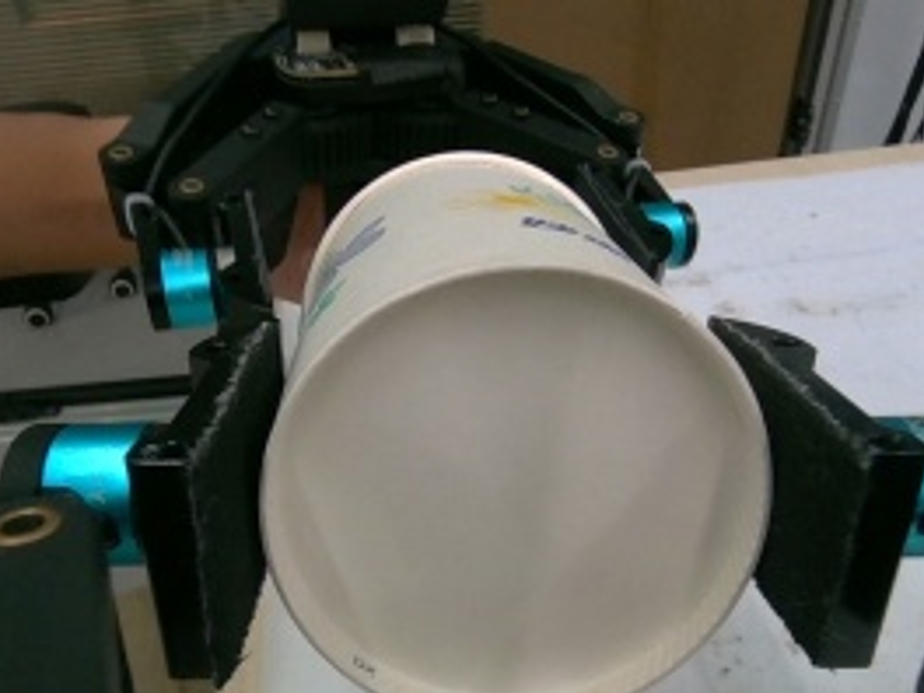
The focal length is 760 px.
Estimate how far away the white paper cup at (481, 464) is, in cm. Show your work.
Actual span ~ 5.2 cm
Opposite edges: (306, 635), (660, 291)
Apparent span = sqrt((660 - 306)**2 + (635 - 291)**2) = 494 px
Distance = focal length * actual span / apparent span = 760 * 5.2 / 494 = 8.0 cm
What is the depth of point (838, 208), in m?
0.514
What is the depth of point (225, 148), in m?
0.167
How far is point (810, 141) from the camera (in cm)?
203.1
